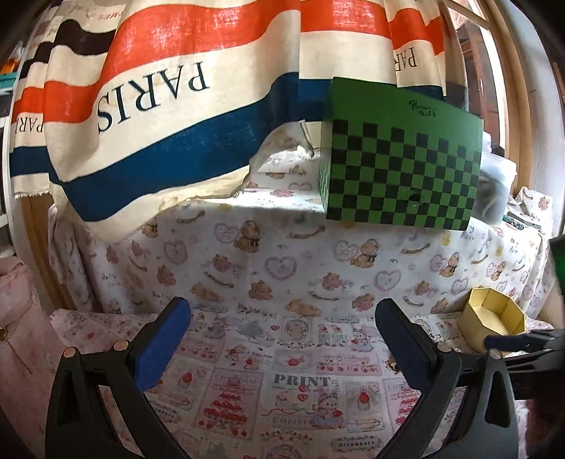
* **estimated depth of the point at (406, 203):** 18.4 centimeters
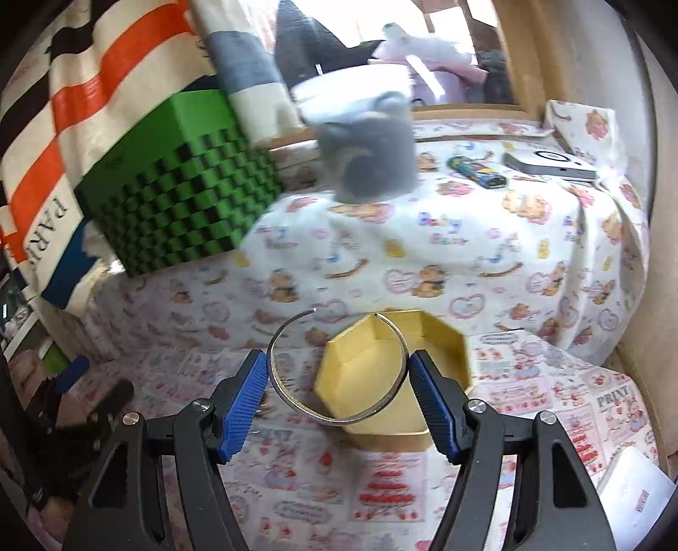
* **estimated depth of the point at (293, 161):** 27.0 centimeters
